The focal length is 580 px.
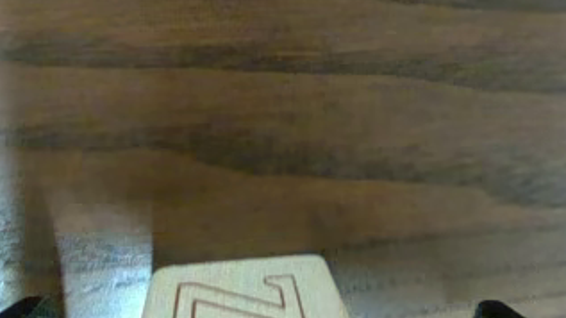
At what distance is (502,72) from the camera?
0.322 feet

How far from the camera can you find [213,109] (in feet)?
0.309

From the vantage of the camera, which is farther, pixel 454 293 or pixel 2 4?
pixel 454 293

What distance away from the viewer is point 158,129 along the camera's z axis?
0.094 metres

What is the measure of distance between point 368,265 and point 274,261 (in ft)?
0.057

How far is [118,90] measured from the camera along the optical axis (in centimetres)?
9.2

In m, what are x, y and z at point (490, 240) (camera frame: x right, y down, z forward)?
(0.037, 0.014, 0.106)

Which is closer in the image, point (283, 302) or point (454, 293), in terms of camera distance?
point (283, 302)

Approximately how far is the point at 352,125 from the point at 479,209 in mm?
28

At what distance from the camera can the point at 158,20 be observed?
0.090 meters

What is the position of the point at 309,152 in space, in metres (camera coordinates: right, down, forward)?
(0.004, -0.001, 0.098)

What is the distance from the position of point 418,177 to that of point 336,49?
2.7 centimetres

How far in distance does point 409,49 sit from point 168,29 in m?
0.039

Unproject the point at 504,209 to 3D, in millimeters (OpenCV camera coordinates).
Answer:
(39, 9, 104)

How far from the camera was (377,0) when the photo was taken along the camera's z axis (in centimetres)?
9.3

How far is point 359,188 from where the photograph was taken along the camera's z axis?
10.0 cm

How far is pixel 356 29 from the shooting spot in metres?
0.094

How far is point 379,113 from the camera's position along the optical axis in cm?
9.8

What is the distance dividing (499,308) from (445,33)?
0.146 feet

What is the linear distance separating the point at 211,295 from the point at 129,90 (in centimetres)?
3.5
